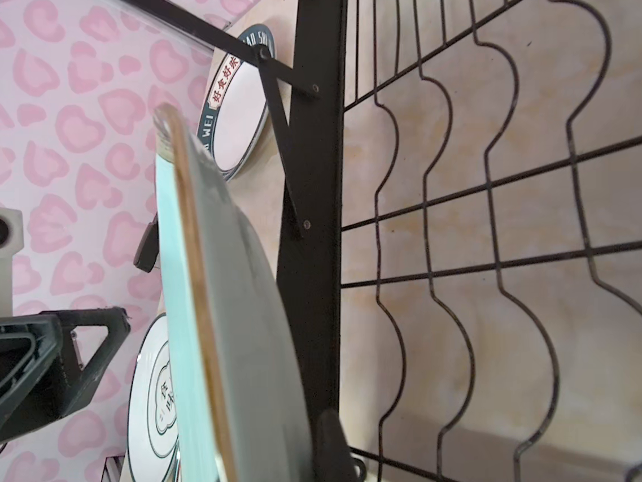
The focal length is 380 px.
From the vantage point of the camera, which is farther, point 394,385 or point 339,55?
point 339,55

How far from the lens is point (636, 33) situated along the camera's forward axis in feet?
0.565

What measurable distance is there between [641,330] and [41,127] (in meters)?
0.709

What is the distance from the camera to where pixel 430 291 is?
22.7cm

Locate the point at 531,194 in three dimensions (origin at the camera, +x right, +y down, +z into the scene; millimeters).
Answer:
(100, -22, 192)

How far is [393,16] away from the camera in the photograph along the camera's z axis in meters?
0.298

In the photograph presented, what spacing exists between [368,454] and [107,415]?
0.587 metres

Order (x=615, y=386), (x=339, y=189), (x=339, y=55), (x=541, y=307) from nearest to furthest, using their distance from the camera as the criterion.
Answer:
(x=615, y=386)
(x=541, y=307)
(x=339, y=189)
(x=339, y=55)

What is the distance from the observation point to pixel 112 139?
0.612 m

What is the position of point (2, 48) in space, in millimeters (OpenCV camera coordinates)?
(-475, -269, 506)

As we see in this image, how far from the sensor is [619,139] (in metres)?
0.170

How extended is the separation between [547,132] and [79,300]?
2.198 ft

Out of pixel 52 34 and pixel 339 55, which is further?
pixel 52 34

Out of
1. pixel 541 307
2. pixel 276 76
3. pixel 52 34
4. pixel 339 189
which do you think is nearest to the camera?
pixel 541 307

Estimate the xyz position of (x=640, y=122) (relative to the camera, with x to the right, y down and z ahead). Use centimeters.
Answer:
(12.9, -4.6, 16.6)

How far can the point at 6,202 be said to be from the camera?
52.5cm

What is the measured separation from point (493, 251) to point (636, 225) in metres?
0.055

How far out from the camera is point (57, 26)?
0.547 metres

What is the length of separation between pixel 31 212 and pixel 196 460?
0.644 m

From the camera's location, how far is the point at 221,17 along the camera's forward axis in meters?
0.637

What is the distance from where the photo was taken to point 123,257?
2.091 ft

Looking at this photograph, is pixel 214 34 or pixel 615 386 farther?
pixel 214 34

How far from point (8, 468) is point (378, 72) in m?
0.743
